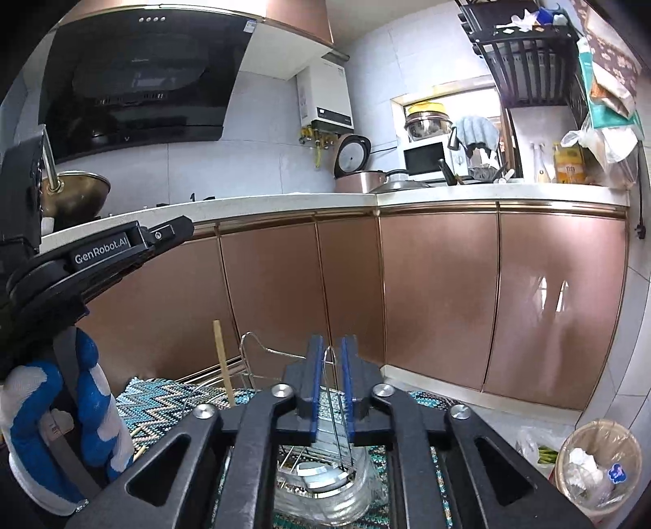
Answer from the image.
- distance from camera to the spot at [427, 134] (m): 1.168
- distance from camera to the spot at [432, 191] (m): 0.738
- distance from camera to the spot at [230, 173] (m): 1.056
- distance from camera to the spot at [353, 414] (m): 0.071
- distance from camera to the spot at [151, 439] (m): 0.240
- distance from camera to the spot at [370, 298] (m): 0.933
